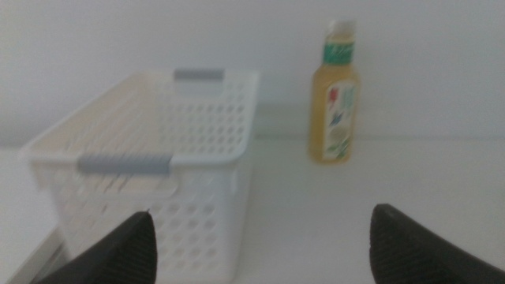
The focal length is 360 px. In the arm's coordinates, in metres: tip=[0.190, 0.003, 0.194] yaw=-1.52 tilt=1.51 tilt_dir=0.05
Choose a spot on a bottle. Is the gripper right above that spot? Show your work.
Bottle: at (335, 79)
Where the gripper would land: below the picture
Gap right in the picture ≈ 0.109 m
Gap up in the picture ≈ 0.371 m
Picture right, in the arm's axes = (cos(yaw), sin(yaw)) = (cos(-1.52), sin(-1.52)) = (0.051, -0.999)
Picture up, in the arm's axes = (-sin(yaw), cos(yaw)) = (0.999, 0.051)
Move = gap right × picture right + gap up × picture up = 0.109 × (0.051, -0.999) + 0.371 × (0.999, 0.051) = (0.376, -0.090) m
Target = tip + move = (0.190, 0.003) + (0.376, -0.090) = (0.566, -0.087) m
Length of the move = √(0.376² + (-0.090)²) = 0.387 m
Lined up (within 0.02 m)? 0.387 ≥ 0.02, so no
